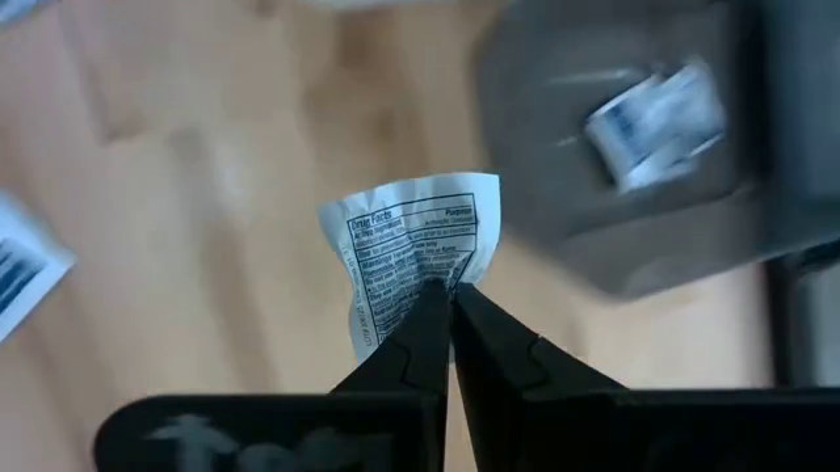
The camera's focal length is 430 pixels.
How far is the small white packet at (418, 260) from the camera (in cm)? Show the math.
Real size ≈ 4.3 cm
Opposite edges: (350, 279), (497, 240)
Apparent size = √((497 - 350)² + (279 - 240)²) = 152 px
Distance = focal length · real size / apparent size = 430 · 4.3 / 152 = 12.2 cm
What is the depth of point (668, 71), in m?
0.26
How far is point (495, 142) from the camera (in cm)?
23.5
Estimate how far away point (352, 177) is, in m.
0.22
